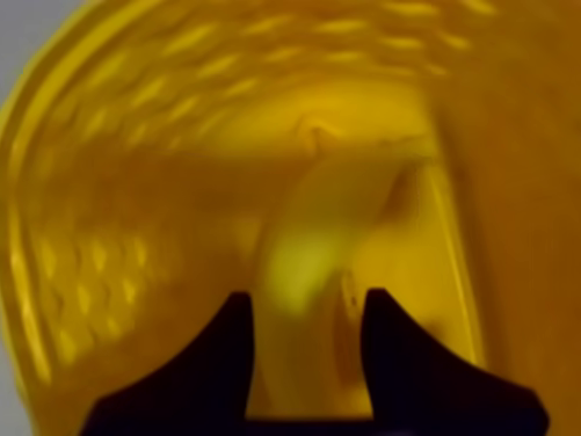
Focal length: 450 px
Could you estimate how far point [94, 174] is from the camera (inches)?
The depth is 6.2in.
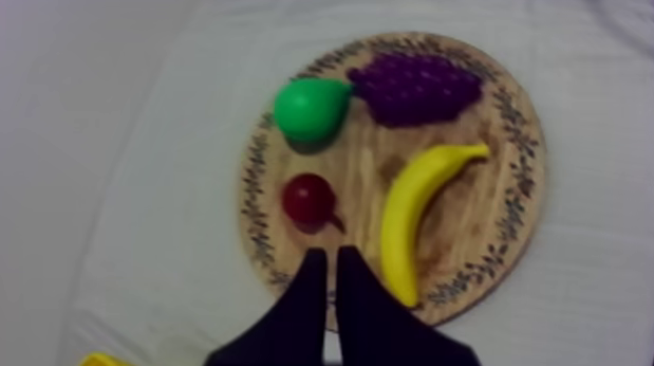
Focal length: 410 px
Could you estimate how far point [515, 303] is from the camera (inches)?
The depth is 12.4in.
